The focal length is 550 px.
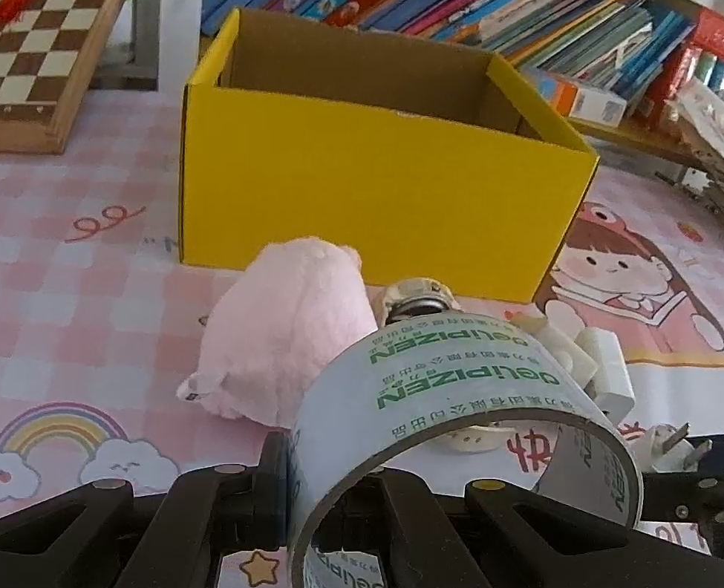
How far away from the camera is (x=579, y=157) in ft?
0.999

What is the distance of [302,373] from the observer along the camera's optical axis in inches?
8.40

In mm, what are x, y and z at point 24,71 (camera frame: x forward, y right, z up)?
(380, -281, 193)

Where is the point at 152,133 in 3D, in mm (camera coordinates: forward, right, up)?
(460, -186, 146)

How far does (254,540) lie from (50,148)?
41.9cm

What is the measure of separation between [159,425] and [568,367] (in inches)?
7.98

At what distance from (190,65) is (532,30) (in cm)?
41.8

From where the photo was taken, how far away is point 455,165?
0.304m

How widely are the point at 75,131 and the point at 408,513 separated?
481 millimetres

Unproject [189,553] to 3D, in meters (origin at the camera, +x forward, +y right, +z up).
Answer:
(0.068, -0.023, -0.036)

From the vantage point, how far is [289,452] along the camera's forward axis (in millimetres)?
117

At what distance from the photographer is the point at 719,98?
2.163 ft

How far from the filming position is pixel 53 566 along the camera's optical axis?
0.194 ft

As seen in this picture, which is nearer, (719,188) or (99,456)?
(99,456)

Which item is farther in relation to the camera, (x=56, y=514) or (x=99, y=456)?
(x=99, y=456)

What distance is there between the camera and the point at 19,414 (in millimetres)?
225

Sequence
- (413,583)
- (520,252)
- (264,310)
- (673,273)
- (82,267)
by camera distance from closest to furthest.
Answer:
1. (413,583)
2. (264,310)
3. (82,267)
4. (520,252)
5. (673,273)

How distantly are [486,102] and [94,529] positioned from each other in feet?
1.585

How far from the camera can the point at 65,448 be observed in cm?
22.0

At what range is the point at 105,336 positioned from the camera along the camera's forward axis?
0.906ft

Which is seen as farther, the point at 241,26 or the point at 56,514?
the point at 241,26

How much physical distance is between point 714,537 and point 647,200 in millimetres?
563

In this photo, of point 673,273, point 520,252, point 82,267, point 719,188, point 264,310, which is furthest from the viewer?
point 719,188
